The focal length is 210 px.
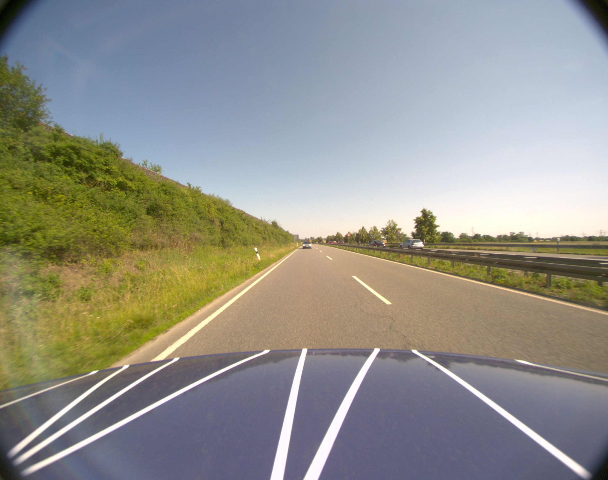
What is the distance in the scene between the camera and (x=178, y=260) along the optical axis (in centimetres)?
1072

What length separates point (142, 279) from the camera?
7603 millimetres

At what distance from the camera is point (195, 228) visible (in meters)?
14.1

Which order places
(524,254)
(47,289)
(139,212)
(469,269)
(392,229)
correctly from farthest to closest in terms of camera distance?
1. (392,229)
2. (524,254)
3. (469,269)
4. (139,212)
5. (47,289)

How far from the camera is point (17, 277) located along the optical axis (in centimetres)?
429

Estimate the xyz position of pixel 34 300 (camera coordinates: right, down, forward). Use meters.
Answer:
(-5.87, 1.26, 4.63)

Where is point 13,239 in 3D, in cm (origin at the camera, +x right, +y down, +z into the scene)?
(-680, -7, 498)

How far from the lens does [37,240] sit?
526 centimetres

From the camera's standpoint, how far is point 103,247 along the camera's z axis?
721 cm

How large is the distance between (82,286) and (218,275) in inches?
168

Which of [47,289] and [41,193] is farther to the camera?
[41,193]

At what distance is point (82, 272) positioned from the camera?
6.40 m

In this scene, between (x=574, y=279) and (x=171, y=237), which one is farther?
(x=171, y=237)

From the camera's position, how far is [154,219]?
11266mm

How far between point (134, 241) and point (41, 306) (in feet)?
14.6

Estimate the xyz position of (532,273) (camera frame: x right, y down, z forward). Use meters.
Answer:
(6.63, 0.91, 6.23)

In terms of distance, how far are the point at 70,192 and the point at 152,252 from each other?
3.36 meters

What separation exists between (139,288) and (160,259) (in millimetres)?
3949

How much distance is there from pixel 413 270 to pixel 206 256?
1199 cm

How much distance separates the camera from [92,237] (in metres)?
6.70

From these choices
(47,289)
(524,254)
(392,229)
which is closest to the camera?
(47,289)

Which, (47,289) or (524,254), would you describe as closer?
(47,289)

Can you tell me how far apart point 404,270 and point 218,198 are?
2267cm
